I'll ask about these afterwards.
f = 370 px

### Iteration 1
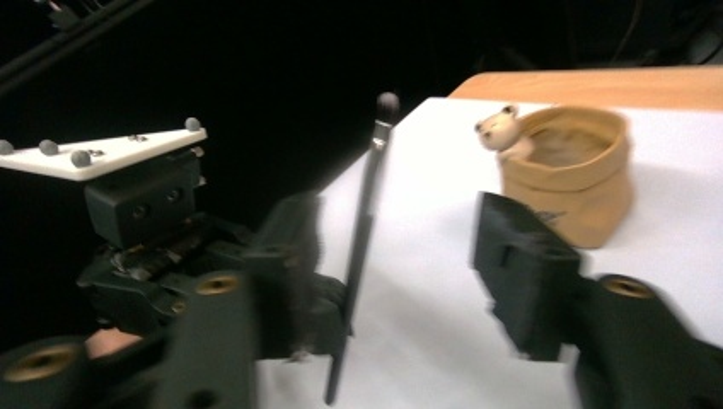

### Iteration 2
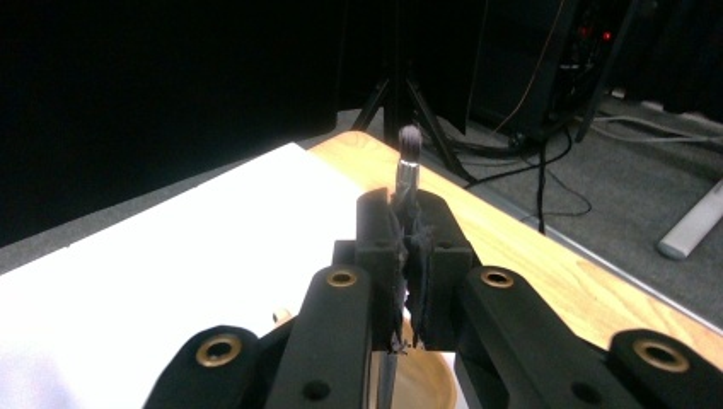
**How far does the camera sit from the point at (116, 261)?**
approx. 322 mm

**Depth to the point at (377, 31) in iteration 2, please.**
approx. 1302 mm

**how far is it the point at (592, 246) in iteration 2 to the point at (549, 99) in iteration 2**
approx. 542 mm

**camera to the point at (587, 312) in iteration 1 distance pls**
approx. 67 mm

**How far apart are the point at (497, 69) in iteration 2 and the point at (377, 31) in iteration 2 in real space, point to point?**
approx. 458 mm

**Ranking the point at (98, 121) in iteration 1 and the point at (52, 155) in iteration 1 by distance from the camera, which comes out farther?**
the point at (98, 121) in iteration 1

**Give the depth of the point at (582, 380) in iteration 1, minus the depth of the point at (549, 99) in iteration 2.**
-1254 mm

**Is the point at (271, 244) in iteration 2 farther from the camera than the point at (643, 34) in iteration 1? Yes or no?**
no

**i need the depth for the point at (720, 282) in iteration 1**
approx. 204 mm

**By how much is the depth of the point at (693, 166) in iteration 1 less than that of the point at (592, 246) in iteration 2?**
858 mm

